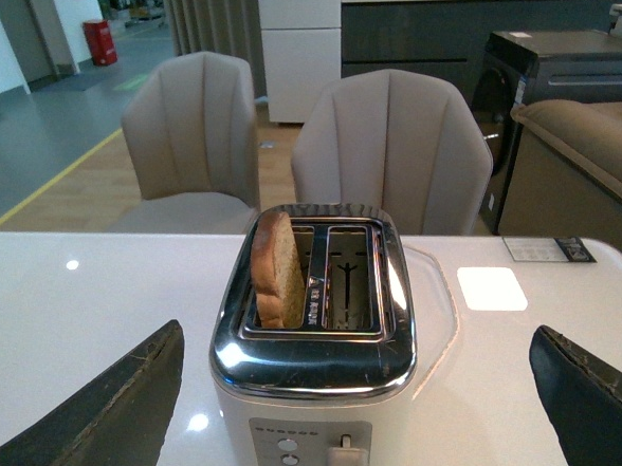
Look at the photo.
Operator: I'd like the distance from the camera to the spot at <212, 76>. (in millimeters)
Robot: The depth is 1375 millimeters.
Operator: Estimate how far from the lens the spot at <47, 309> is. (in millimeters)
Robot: It's 635 millimeters away.
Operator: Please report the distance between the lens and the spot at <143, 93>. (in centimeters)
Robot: It's about 138.1 centimeters away.
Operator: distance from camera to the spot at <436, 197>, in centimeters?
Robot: 112.4 centimeters, roughly.
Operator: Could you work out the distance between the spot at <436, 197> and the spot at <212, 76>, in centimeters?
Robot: roughly 81.2 centimeters
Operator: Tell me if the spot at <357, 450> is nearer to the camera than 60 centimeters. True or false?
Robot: true
